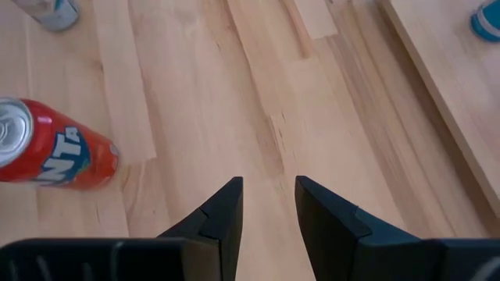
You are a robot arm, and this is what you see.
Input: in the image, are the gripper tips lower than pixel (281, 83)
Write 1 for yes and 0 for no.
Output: 1
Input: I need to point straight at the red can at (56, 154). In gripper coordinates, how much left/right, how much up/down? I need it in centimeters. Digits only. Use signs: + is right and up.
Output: [-16, -2]
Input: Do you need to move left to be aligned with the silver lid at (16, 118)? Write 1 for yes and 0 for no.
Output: 1
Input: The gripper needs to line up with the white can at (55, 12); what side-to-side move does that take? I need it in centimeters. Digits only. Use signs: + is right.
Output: -25
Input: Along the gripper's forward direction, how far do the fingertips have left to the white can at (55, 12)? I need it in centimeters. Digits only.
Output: 25
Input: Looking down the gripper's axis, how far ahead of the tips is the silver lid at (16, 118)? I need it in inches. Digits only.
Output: 3
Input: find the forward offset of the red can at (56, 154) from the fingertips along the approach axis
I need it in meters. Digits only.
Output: 0.08
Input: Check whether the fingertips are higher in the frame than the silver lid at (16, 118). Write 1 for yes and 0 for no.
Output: 0
